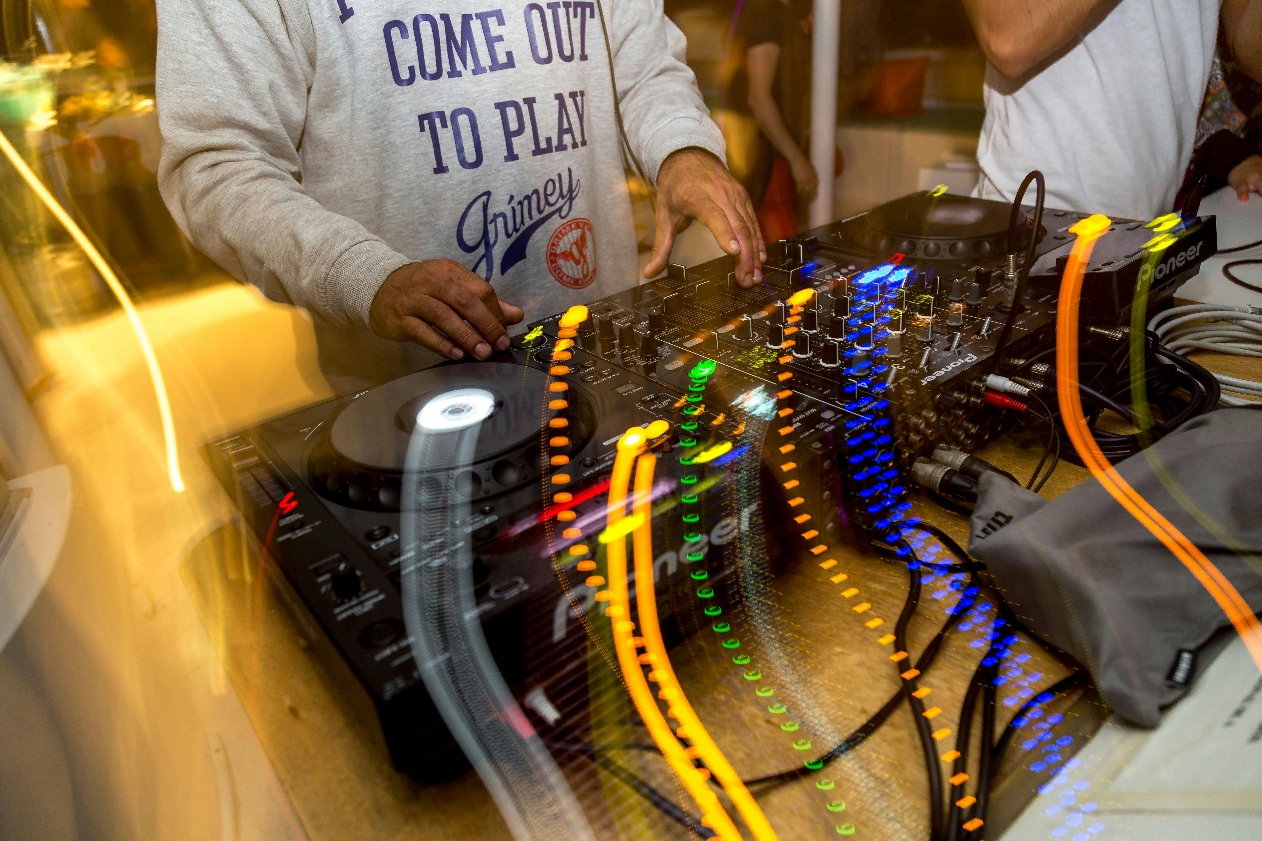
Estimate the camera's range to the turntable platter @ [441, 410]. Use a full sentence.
The distance from the camera to the turntable platter @ [441, 410] is 0.59 m.
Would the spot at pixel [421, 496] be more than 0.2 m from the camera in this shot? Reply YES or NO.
YES
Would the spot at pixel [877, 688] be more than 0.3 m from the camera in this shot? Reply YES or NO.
YES
